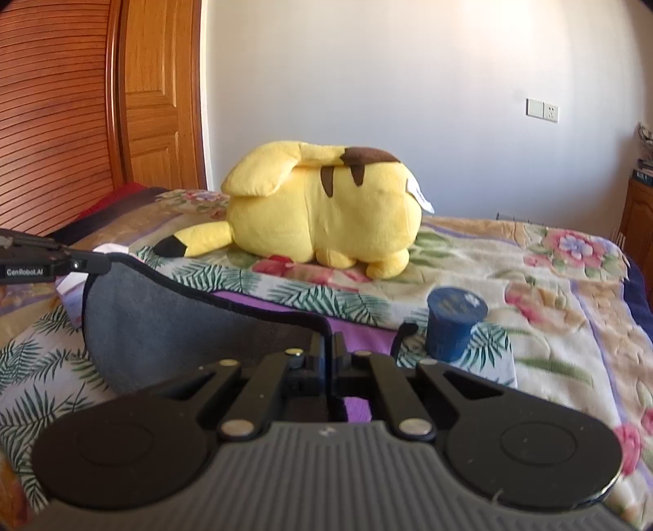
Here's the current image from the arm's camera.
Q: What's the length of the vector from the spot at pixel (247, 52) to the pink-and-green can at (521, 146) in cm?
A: This photo doesn't show any pink-and-green can.
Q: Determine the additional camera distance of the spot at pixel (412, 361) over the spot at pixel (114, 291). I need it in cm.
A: By about 12 cm.
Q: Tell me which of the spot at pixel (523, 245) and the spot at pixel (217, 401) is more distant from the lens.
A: The spot at pixel (523, 245) lies farther out.
